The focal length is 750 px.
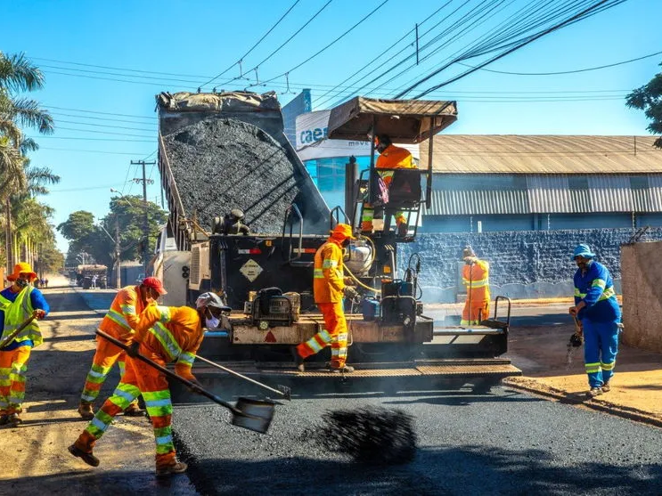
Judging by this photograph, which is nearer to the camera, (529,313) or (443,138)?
(529,313)

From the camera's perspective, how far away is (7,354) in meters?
6.63

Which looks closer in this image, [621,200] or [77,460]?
[77,460]

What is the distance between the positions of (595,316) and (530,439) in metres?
2.41

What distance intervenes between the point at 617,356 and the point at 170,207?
678 cm

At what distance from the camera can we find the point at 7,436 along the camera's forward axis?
6.08 meters

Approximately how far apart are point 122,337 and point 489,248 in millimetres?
17874

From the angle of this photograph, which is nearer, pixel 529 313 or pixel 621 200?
pixel 529 313

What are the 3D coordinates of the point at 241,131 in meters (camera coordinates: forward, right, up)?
(11.17, -1.33, 1.74)

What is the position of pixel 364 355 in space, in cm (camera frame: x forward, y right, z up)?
(778, 35, -112)

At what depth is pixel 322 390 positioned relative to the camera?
7.72 m

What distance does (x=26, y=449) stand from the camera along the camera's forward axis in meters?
5.64

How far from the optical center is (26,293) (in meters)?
6.86

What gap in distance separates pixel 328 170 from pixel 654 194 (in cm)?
1434

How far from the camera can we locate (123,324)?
6.64m

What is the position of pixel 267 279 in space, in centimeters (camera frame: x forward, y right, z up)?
(840, -71, -35)

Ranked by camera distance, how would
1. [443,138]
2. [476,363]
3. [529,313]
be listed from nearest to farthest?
[476,363]
[529,313]
[443,138]

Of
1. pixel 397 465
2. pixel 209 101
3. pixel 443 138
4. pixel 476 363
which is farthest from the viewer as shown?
pixel 443 138

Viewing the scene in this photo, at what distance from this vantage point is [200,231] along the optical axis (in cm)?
917

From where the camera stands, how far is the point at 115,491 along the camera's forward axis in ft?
15.0

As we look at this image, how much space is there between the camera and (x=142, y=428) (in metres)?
6.36

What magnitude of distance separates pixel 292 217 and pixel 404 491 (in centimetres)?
501

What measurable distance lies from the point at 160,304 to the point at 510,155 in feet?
77.9
